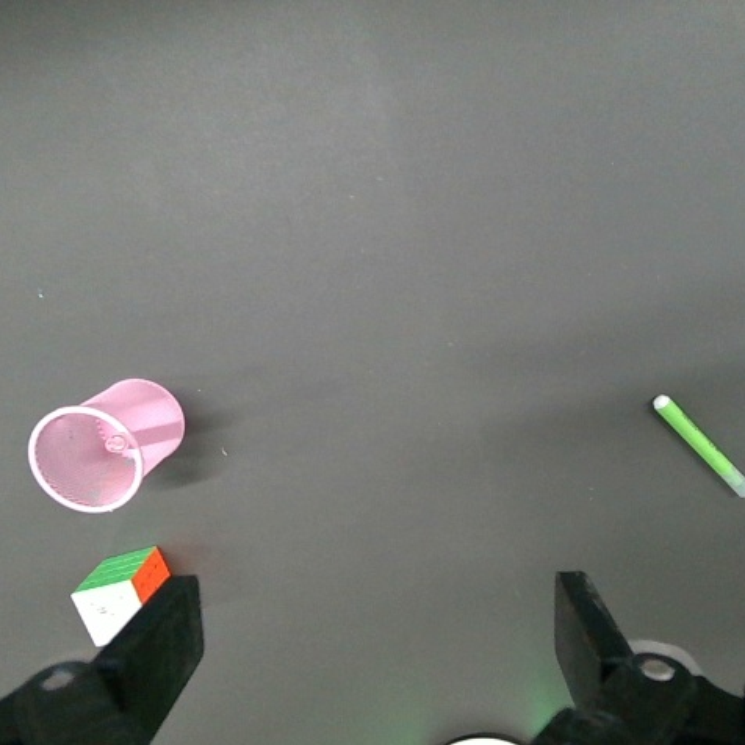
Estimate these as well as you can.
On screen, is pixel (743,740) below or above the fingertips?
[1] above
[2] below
[2] below
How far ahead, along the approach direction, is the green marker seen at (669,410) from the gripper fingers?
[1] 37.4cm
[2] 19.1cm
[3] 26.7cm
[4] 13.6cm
[1] 37.4cm
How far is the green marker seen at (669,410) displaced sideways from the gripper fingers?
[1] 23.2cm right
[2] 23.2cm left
[1] 23.2cm right
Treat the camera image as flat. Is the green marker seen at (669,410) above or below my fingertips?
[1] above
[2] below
[1] above
